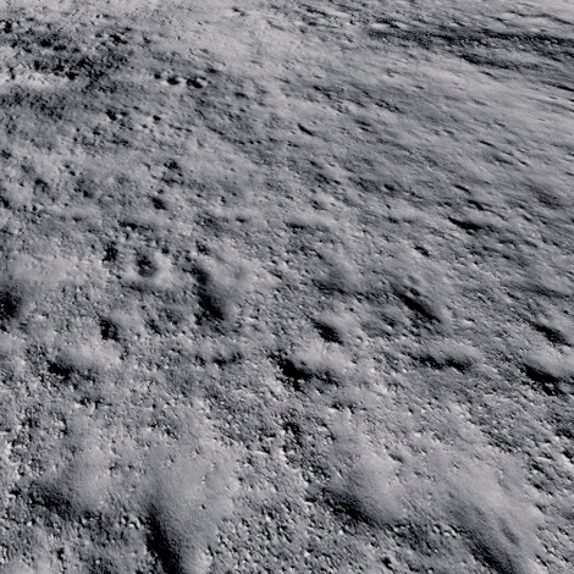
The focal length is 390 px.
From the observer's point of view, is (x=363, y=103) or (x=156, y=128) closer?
(x=156, y=128)

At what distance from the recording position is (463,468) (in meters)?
5.66

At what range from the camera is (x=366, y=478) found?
5546mm

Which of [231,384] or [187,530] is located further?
[231,384]

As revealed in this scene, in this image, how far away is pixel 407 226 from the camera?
956 centimetres

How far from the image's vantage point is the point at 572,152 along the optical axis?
1215cm

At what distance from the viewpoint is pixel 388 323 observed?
7.49 m

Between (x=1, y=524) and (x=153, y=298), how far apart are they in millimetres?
4194

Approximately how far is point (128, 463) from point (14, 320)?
13.1 feet

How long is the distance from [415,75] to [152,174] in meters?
12.3

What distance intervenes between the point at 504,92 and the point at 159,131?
1313cm

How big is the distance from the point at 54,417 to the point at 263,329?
3715 millimetres

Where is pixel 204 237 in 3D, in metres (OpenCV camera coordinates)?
(-1.97, -1.17, 9.23)

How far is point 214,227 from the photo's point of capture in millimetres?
9489

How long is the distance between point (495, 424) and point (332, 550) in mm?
3135

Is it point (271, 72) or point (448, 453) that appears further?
point (271, 72)

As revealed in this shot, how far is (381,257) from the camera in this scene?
8784 millimetres

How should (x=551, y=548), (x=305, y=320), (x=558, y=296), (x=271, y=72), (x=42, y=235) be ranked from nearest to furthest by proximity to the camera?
(x=551, y=548) < (x=305, y=320) < (x=558, y=296) < (x=42, y=235) < (x=271, y=72)

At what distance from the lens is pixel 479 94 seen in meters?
15.3

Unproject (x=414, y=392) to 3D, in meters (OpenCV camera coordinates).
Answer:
(2.09, 1.74, 6.48)

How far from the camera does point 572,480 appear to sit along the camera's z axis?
5.57m

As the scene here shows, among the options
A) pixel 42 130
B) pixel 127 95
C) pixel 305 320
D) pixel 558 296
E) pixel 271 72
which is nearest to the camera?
pixel 305 320

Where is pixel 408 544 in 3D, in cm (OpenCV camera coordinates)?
(154, 328, 500)
